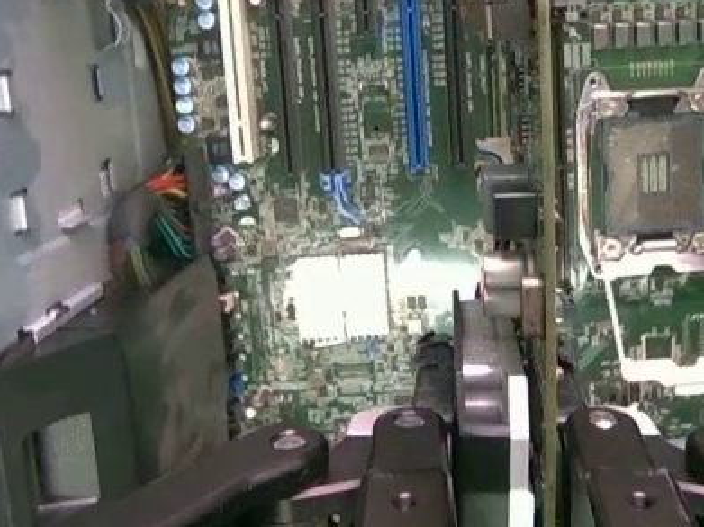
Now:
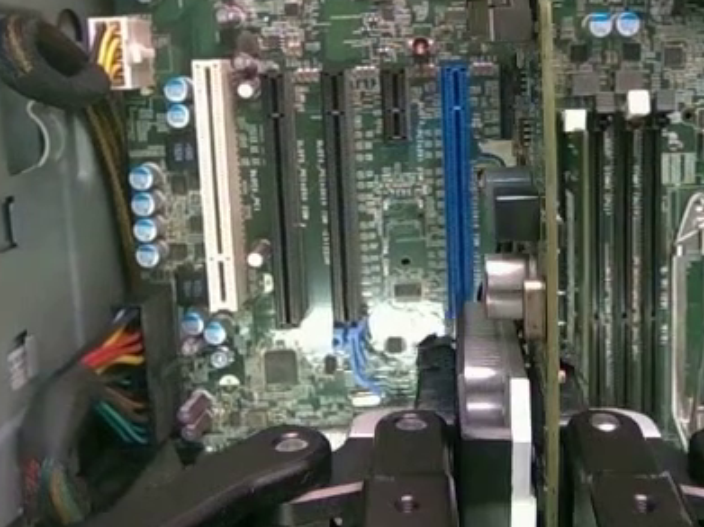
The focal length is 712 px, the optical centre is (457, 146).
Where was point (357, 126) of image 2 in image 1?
[337, 27]
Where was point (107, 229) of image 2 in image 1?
[156, 104]
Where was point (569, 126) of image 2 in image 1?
hidden
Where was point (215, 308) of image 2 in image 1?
[237, 161]
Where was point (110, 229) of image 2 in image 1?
[158, 104]
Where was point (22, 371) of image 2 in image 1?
[107, 186]
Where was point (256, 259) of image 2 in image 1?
[266, 126]
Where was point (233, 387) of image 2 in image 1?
[250, 226]
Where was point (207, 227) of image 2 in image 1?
[230, 101]
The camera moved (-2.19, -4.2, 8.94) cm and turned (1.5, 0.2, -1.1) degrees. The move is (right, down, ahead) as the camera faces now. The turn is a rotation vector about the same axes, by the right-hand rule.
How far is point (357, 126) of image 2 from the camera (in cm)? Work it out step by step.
Same point in image 1: (337, 27)
Lens distortion: small
Without the rotation = (337, 27) rotated by (-1.5, -0.2, 1.1) degrees = (337, 44)
Disparity in y = 44 - 126 = -82 px
Pixels from centre = 44 - 146 = -102 px
Depth = (focal length × move down - pixels from centre × move ahead) / disparity = (712 × (-4.2) - (-102) × 8.94) / (-82) = (-2990.4 - (-911.88)) / (-82) = -2078.52 / (-82) = 25.3 cm
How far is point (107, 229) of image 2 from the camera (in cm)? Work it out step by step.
Same point in image 1: (156, 104)
Lens distortion: small
Without the rotation = (156, 104) rotated by (-1.5, -0.2, 1.1) degrees = (154, 117)
Disparity in y = 117 - 229 = -112 px
Pixels from centre = 117 - 146 = -29 px
Depth = (focal length × move down - pixels from centre × move ahead) / disparity = (712 × (-4.2) - (-29) × 8.94) / (-112) = (-2990.4 - (-259.26)) / (-112) = -2731.14 / (-112) = 24.4 cm
